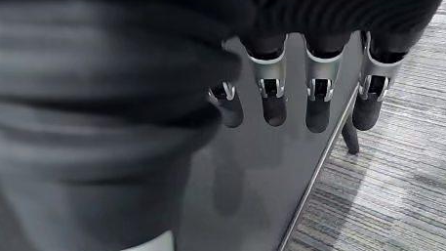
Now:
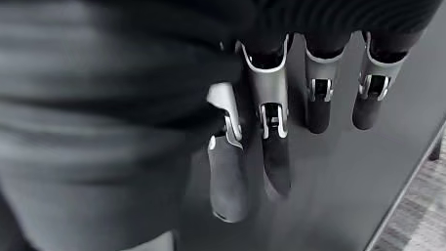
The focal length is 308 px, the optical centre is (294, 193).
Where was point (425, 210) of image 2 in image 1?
[351, 203]
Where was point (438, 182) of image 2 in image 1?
[360, 174]
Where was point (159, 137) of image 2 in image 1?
on the gripper
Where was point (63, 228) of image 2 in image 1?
on the gripper
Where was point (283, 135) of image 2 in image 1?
moved
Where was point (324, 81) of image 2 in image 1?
on the gripper
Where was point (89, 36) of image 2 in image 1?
on the gripper
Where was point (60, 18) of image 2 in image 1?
on the gripper
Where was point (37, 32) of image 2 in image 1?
on the gripper
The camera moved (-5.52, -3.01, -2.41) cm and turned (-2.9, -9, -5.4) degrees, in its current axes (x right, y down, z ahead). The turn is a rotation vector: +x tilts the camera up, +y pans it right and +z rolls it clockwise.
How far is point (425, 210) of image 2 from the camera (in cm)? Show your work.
In image 1: (351, 203)
Lens distortion: small
With the camera's turn undone = (351, 203) rotated by (2.9, 9, 5.4) degrees = (402, 195)
Parallax in x = 402 − 425 = -23 px
Pixels from centre = 402 − 294 = 108 px
Depth = (focal length × move right − pixels from centre × move ahead) ÷ parallax = (308 × (-5.52) − 108 × (-2.41)) ÷ (-23) = (-1700.16 − (-260.28)) ÷ (-23) = -1439.88 ÷ (-23) = 62.6 cm
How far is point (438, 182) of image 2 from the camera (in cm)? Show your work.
In image 1: (360, 174)
Lens distortion: small
With the camera's turn undone = (360, 174) rotated by (2.9, 9, 5.4) degrees = (416, 166)
Parallax in x = 416 − 438 = -22 px
Pixels from centre = 416 − 294 = 122 px
Depth = (focal length × move right − pixels from centre × move ahead) ÷ parallax = (308 × (-5.52) − 122 × (-2.41)) ÷ (-22) = (-1700.16 − (-294.02)) ÷ (-22) = -1406.14 ÷ (-22) = 63.9 cm
